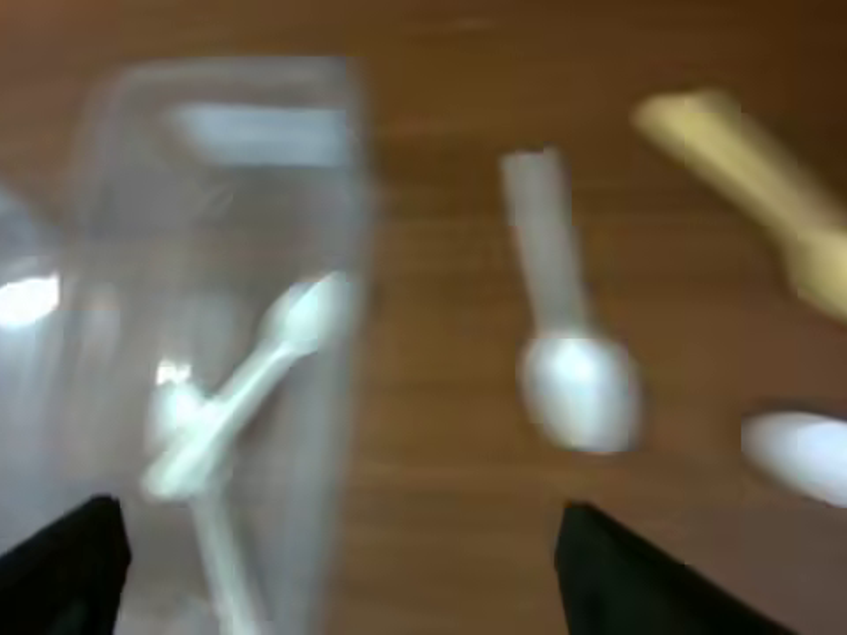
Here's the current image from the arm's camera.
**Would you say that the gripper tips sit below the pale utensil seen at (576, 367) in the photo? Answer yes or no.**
yes

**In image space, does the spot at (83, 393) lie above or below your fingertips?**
above

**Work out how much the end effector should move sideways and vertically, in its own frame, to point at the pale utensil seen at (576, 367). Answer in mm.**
right 122 mm, down 78 mm

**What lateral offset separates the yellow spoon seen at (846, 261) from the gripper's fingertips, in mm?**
right 247 mm

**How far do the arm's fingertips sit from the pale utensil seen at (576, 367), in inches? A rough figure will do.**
~9 in

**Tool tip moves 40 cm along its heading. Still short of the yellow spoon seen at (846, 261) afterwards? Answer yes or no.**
no

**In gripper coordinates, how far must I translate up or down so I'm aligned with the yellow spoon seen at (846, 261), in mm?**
down 20 mm

